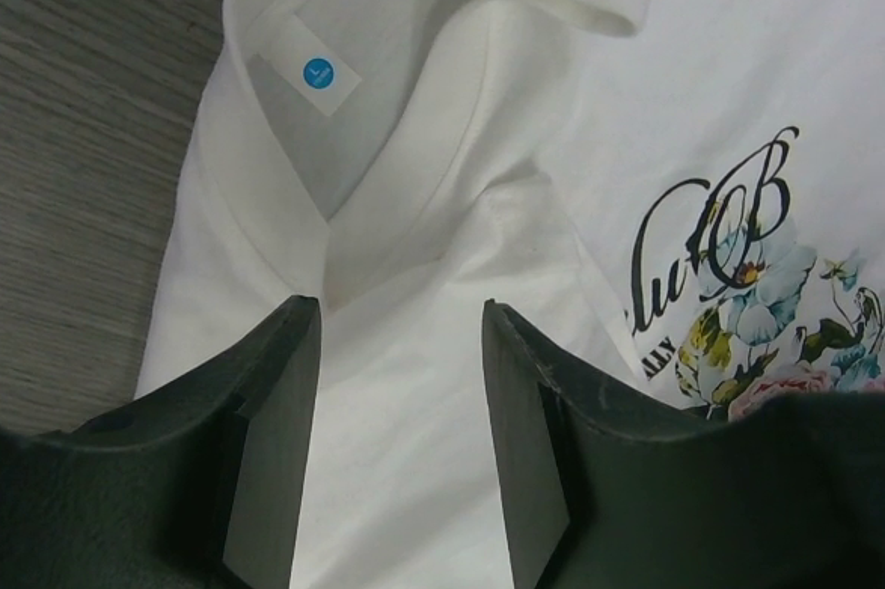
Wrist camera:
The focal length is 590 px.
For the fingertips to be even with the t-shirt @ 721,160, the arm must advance 0.080 metres.
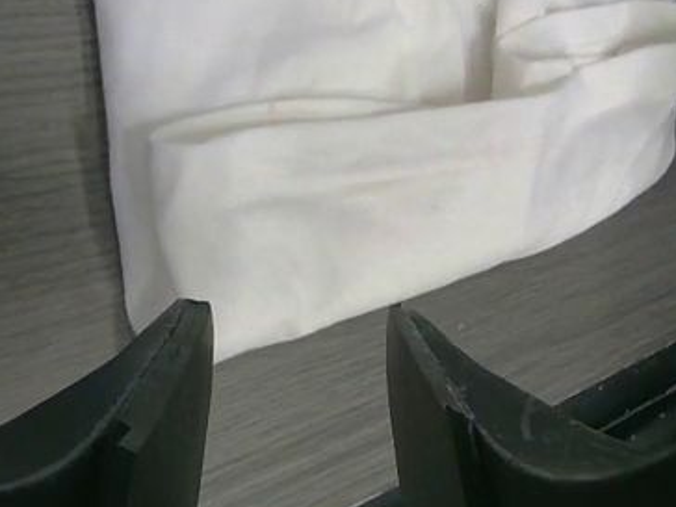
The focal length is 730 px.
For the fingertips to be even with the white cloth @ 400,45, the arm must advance 0.112 metres.
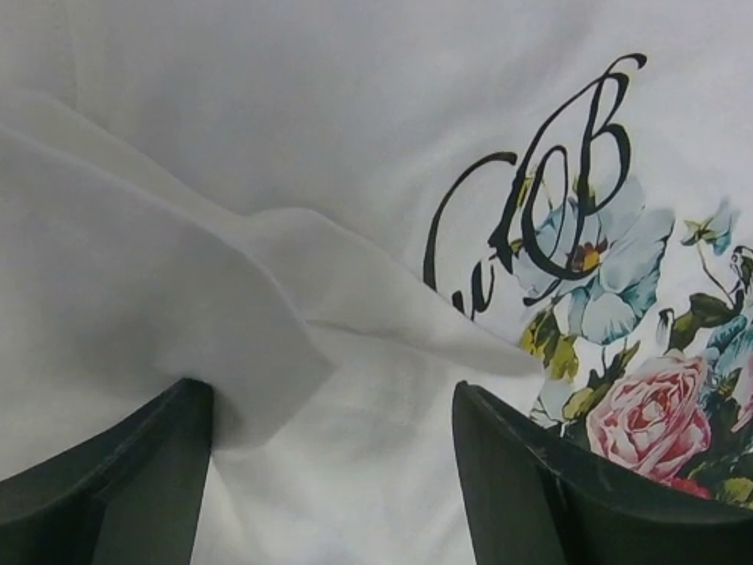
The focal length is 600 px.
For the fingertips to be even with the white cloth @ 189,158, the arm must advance 0.029 metres.
